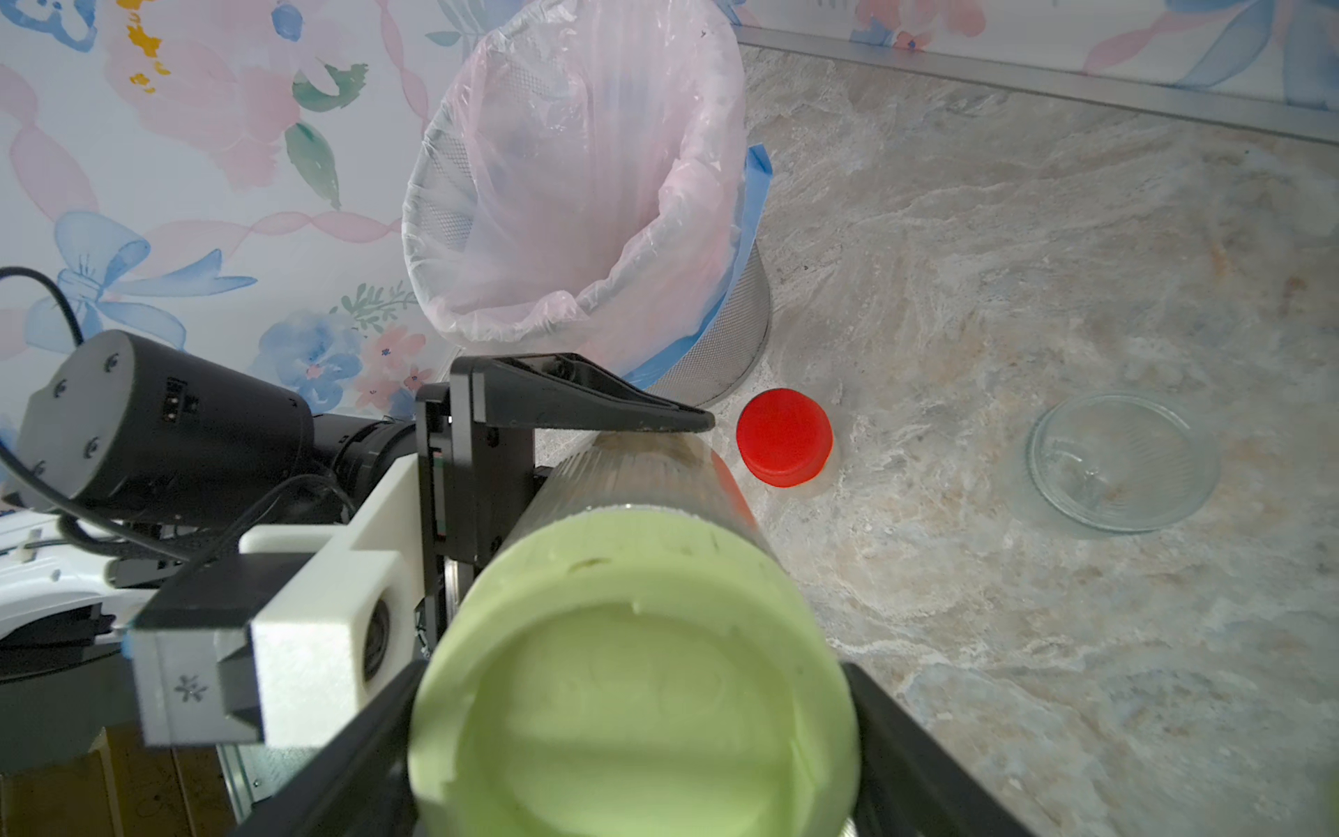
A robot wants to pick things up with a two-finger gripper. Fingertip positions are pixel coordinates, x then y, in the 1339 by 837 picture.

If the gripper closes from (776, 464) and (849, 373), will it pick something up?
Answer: No

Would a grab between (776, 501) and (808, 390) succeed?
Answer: Yes

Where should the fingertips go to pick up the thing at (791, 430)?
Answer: [[745, 479], [833, 405]]

